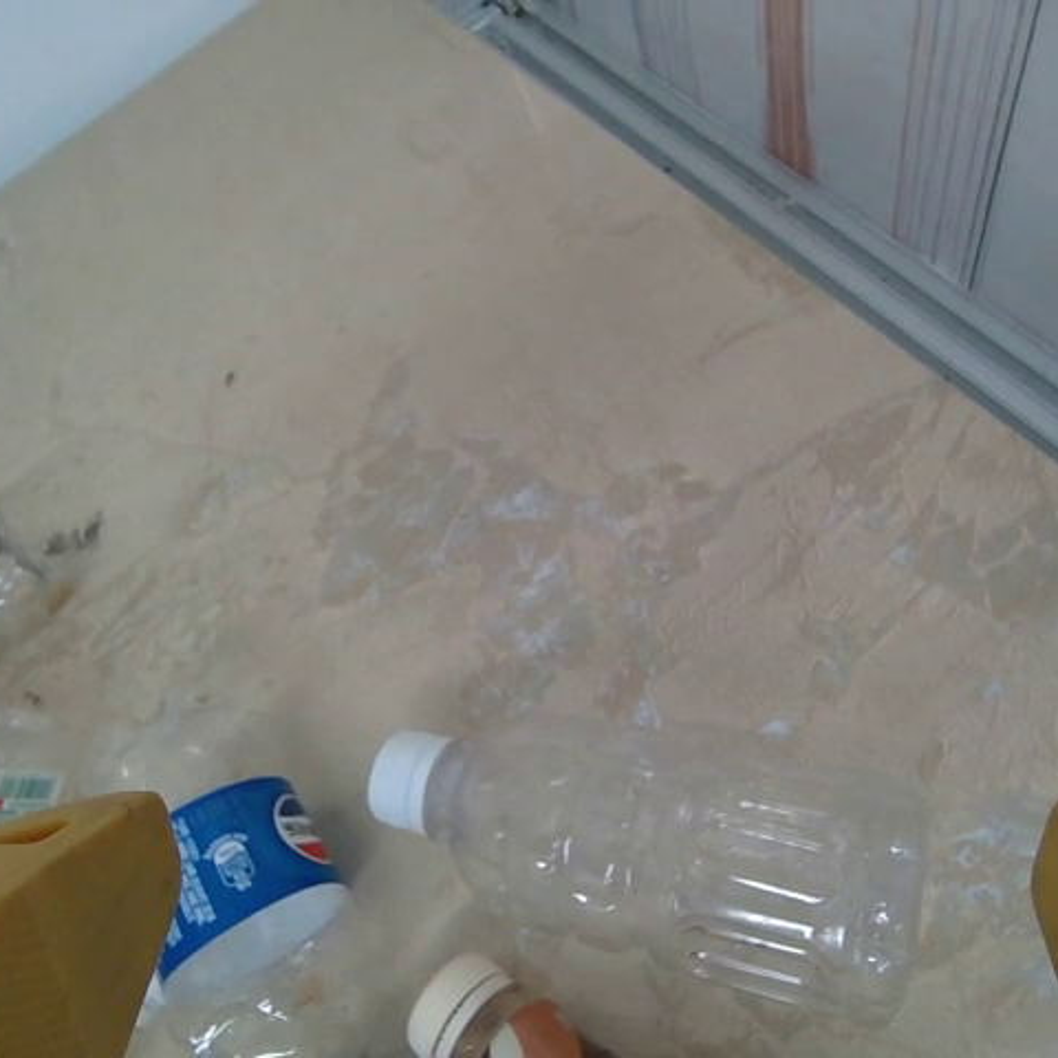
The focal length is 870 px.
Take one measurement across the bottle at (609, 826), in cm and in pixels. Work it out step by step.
Physical size ≈ 16.0 cm
Opposite edges: (377, 760), (917, 915)
Size in pixels = sqrt((917 - 377)^2 + (915 - 760)^2) = 562 px
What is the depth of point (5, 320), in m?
0.469
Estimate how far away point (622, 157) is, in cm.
41.5
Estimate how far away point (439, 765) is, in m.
0.266
